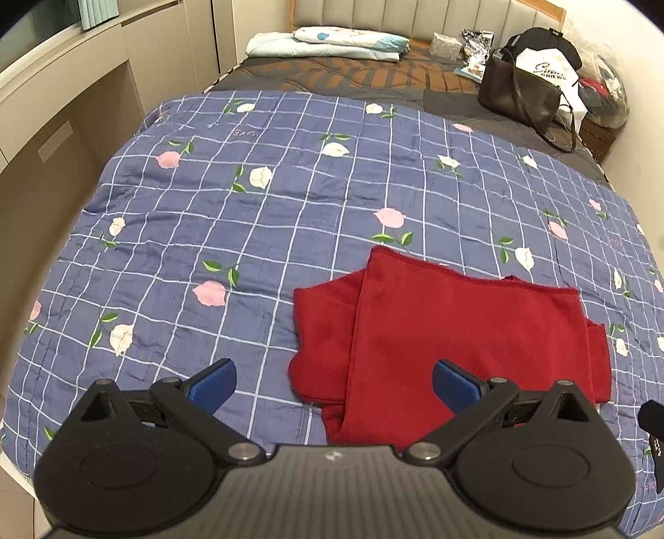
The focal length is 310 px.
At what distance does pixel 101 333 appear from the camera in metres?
0.36

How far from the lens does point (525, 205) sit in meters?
0.54

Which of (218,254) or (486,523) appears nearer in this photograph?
(486,523)

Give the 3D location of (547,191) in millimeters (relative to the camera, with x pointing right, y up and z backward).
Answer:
(501, 227, -575)

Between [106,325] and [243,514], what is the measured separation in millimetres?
455

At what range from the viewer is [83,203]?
1225mm

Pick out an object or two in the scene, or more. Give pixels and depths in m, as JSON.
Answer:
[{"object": "small dark red garment", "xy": [448, 331], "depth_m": 0.371}, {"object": "blue checked flower quilt", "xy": [270, 199], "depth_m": 0.501}]

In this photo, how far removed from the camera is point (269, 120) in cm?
60.4

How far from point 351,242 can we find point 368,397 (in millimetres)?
239

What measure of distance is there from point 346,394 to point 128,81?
1383 millimetres

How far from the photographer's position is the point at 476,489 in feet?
0.15

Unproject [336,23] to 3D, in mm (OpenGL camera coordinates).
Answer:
(9, 1366, -1151)

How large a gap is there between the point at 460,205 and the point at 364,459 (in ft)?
1.78

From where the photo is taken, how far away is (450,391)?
0.391 feet

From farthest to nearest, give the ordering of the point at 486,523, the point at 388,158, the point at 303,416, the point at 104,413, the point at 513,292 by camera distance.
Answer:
the point at 388,158 → the point at 513,292 → the point at 303,416 → the point at 104,413 → the point at 486,523

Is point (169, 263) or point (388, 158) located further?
point (388, 158)

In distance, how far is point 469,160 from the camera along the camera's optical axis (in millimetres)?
589

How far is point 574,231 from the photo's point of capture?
515 mm
